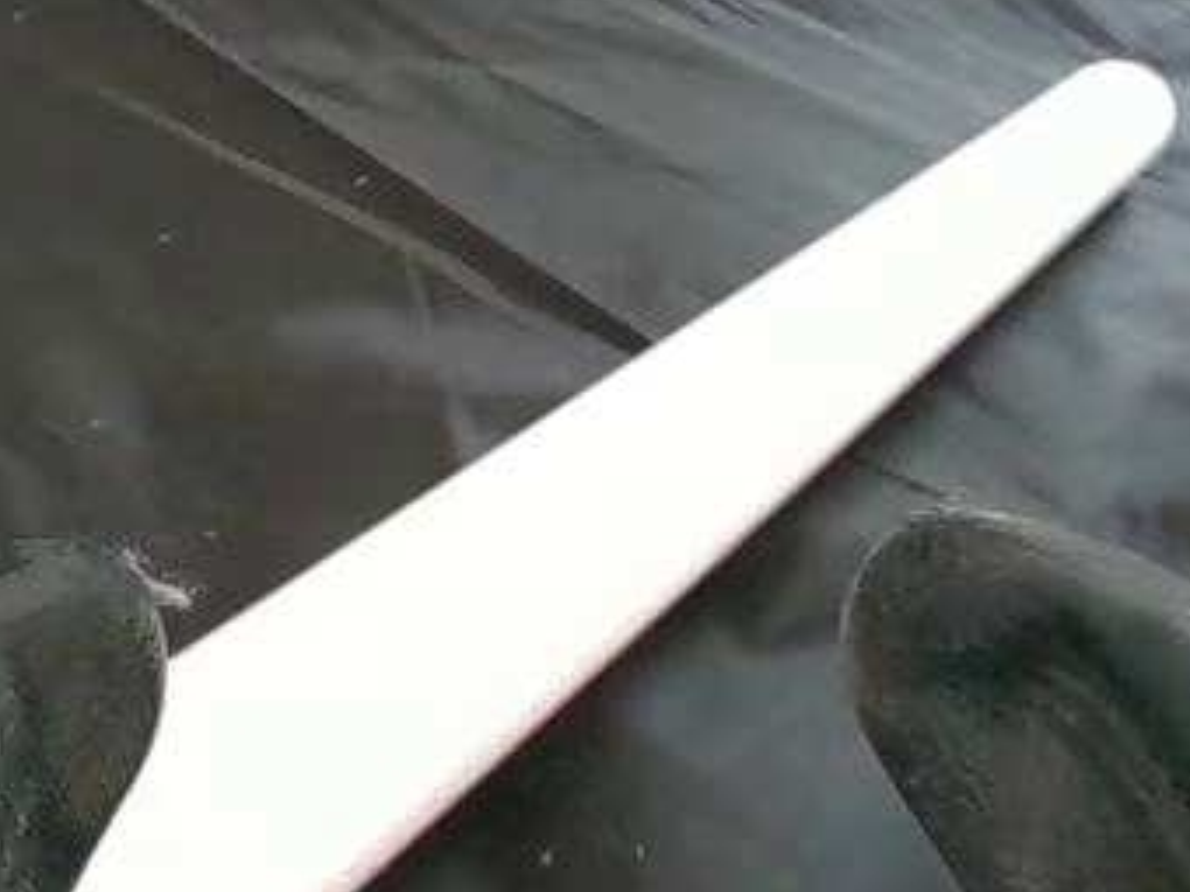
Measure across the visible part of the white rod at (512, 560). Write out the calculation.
Actual size ~ 3.5 cm
Edges: (444, 484), (606, 663)
Size in pixels = sqrt((606 - 444)**2 + (663 - 484)**2) = 241 px
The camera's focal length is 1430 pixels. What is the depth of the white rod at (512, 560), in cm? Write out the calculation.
Distance = focal length * actual size / size in pixels = 1430 * 3.5 / 241 = 20.8 cm
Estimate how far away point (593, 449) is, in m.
0.219
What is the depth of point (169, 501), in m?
0.221
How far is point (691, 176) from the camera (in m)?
0.303
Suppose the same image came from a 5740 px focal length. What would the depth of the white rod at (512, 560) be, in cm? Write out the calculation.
Distance = focal length * actual size / size in pixels = 5740 * 3.5 / 241 = 83.4 cm
